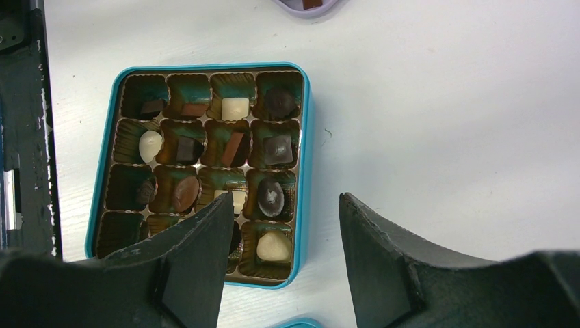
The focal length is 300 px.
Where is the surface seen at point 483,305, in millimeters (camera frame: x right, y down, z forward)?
(30, 21, 44)

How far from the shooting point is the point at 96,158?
329mm

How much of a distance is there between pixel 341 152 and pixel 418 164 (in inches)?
2.81

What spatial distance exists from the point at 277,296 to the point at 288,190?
0.324 ft

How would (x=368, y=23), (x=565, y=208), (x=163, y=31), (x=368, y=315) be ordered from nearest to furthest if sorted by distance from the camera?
1. (x=368, y=315)
2. (x=565, y=208)
3. (x=368, y=23)
4. (x=163, y=31)

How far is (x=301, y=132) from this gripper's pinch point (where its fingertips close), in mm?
96

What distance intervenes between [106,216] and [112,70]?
0.19 meters

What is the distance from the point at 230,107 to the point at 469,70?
232 mm

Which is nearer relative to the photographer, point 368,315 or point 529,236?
point 368,315

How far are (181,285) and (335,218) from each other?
212 mm

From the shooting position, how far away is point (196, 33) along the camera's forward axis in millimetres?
337

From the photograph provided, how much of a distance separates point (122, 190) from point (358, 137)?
0.746 ft

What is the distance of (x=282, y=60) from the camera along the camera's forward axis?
313 mm

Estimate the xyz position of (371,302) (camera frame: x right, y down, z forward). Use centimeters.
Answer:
(2.6, 4.3, 9.2)

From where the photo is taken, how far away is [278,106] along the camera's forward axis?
0.28 m

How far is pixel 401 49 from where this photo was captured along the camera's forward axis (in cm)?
29.5

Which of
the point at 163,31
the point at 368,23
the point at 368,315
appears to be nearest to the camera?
the point at 368,315

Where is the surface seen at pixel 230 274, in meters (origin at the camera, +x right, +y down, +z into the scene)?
(-0.047, 0.087, 0.235)

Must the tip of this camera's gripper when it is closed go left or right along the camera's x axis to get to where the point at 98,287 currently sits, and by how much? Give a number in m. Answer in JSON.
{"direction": "left", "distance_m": 0.029}

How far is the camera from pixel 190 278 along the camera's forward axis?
84 millimetres

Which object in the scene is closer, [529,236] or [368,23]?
[529,236]

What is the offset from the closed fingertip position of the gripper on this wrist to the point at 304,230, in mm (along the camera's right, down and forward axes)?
(15, 39, 101)

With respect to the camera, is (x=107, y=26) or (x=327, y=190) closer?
(x=327, y=190)

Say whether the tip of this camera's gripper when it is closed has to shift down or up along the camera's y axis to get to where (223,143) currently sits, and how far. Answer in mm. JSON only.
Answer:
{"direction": "up", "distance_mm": 38}

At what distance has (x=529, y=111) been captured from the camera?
0.871 ft

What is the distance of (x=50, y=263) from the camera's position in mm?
40

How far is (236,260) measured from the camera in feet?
0.82
